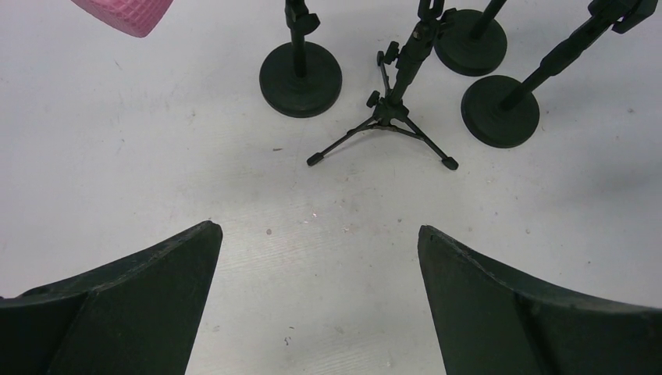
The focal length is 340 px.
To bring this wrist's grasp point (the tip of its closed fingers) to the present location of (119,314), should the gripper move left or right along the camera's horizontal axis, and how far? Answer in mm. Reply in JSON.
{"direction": "left", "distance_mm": 45}

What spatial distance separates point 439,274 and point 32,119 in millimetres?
553

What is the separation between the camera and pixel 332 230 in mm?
430

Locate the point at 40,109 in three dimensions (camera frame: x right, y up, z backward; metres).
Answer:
(-0.385, 0.110, -0.446)

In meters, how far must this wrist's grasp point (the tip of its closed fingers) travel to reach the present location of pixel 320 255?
0.279

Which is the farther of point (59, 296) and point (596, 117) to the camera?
point (596, 117)

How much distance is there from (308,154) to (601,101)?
1.469 ft

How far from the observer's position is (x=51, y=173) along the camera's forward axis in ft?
1.397

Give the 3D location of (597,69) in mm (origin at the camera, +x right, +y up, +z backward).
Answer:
(415, 189, -516)

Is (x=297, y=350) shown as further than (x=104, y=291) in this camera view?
Yes

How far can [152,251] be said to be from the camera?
10.6cm

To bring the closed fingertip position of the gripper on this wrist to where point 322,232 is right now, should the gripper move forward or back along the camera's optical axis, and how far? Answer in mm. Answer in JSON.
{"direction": "forward", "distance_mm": 279}

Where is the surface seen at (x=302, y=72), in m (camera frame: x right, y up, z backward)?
(-0.035, 0.159, -0.449)

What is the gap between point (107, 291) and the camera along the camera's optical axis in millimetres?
75

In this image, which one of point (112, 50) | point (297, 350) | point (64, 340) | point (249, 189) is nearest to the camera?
point (64, 340)

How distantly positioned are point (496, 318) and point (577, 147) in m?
0.520

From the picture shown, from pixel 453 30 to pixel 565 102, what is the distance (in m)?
0.199

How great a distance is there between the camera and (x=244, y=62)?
1.581 ft

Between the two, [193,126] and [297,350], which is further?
[193,126]

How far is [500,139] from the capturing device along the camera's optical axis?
1.520 feet

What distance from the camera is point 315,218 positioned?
43.2cm

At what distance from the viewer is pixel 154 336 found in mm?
95

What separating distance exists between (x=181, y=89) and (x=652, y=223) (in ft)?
2.206

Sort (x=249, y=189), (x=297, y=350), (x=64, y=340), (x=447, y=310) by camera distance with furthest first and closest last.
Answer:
(x=249, y=189) > (x=297, y=350) > (x=447, y=310) > (x=64, y=340)

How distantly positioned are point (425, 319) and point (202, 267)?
348 mm

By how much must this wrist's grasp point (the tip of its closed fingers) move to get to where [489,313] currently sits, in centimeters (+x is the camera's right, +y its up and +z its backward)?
(4.4, -1.3, 6.7)

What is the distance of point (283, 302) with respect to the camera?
1.327 feet
